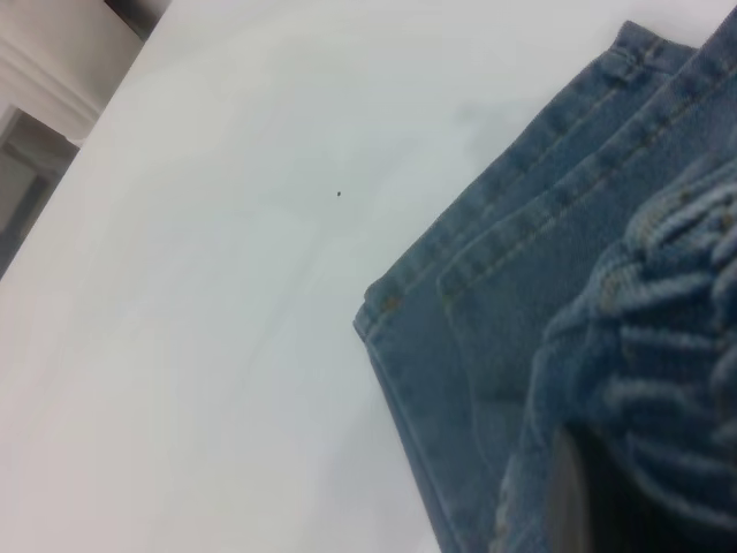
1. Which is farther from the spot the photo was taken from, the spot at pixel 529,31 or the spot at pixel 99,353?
The spot at pixel 99,353.
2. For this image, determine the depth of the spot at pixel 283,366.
380 mm.
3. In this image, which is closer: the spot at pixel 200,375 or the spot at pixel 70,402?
The spot at pixel 200,375.
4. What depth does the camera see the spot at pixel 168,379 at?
442 mm.
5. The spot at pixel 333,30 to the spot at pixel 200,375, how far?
240 mm.
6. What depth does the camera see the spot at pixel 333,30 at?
466 mm.
